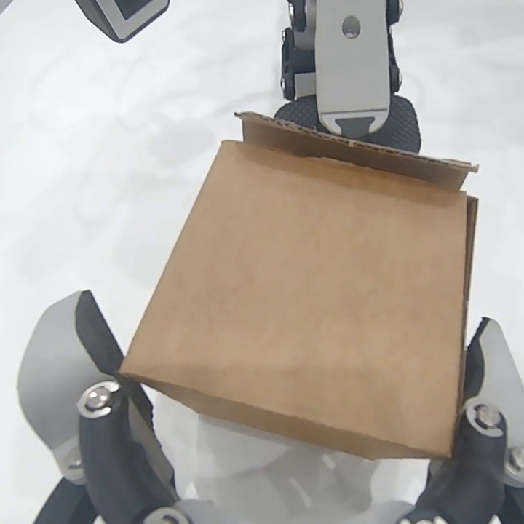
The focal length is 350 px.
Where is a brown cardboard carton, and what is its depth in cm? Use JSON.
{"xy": [314, 305], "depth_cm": 9.4}
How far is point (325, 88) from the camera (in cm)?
9.8
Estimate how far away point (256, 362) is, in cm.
8.6
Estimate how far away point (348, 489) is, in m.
0.14
